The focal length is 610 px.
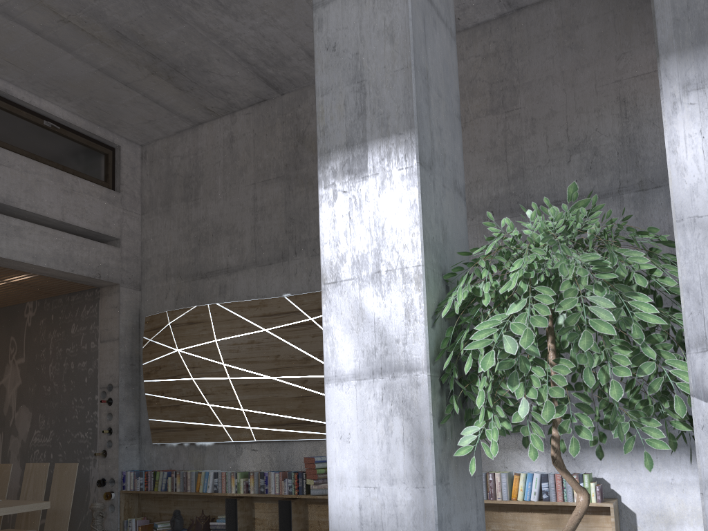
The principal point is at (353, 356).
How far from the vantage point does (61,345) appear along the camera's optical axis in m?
7.75

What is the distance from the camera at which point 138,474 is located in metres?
7.05

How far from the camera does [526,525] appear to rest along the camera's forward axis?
5081 millimetres

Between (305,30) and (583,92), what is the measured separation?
2.58 m

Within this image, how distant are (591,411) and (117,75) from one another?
20.6 ft

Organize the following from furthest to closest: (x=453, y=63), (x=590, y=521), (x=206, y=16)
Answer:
(x=206, y=16) > (x=590, y=521) > (x=453, y=63)

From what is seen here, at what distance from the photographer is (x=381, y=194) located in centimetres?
212

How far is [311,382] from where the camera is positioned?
243 inches

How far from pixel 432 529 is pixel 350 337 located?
0.70 metres

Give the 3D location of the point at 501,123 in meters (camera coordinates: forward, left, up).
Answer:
(5.48, -1.33, 2.11)

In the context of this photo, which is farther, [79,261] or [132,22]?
[79,261]

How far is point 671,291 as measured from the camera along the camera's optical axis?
1746 millimetres

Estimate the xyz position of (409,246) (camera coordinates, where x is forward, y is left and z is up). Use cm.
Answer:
(205, -19, 37)

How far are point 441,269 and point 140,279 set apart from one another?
6.24 metres

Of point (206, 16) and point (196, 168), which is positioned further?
point (196, 168)

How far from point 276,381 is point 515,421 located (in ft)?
15.5

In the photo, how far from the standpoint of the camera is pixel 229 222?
697cm

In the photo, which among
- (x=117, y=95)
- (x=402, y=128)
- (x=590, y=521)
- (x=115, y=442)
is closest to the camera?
(x=402, y=128)

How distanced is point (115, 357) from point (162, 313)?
83 cm

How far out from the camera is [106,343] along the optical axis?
7346 mm

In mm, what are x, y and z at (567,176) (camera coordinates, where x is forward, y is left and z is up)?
(5159, -1815, 1533)

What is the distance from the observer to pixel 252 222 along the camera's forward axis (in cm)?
680

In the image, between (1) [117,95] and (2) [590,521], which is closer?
(2) [590,521]
